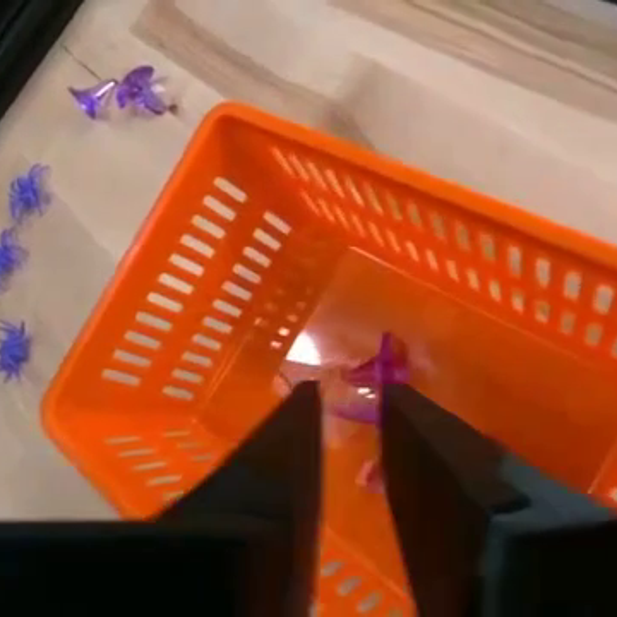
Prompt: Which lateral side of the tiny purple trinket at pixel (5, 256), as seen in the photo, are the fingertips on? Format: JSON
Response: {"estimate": "right"}

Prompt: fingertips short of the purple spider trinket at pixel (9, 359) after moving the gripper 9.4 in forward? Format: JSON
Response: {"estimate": false}

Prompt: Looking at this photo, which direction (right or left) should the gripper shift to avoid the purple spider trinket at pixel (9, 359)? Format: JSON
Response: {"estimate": "right"}

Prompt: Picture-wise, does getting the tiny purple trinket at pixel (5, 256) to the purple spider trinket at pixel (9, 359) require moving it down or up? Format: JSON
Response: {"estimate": "down"}

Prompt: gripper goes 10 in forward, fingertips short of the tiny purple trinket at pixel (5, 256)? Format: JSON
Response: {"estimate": false}

